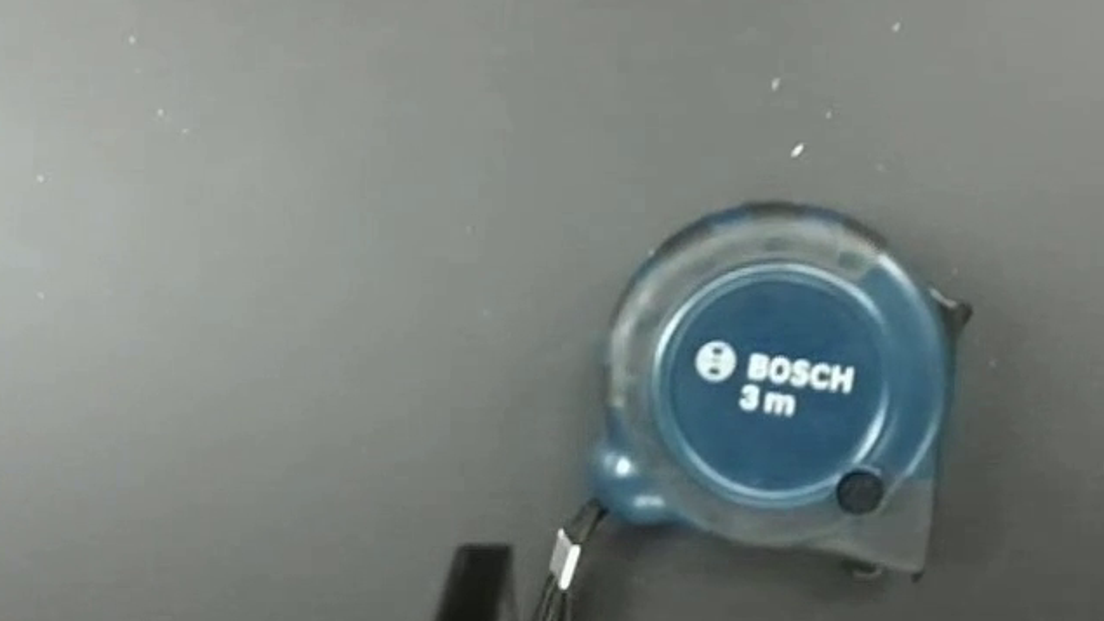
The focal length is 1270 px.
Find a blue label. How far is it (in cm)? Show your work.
Position in the image: (767, 367)
Edge pixels: (758, 271), (785, 501)
Size in the image = sqrt((785 - 758)^2 + (501 - 271)^2) = 232 px
Physical size ≈ 4.0 cm
Distance = focal length * physical size / size in the image = 1270 * 4.0 / 232 = 21.9 cm
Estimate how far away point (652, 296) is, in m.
0.220
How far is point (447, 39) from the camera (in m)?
0.246
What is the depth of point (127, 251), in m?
0.256
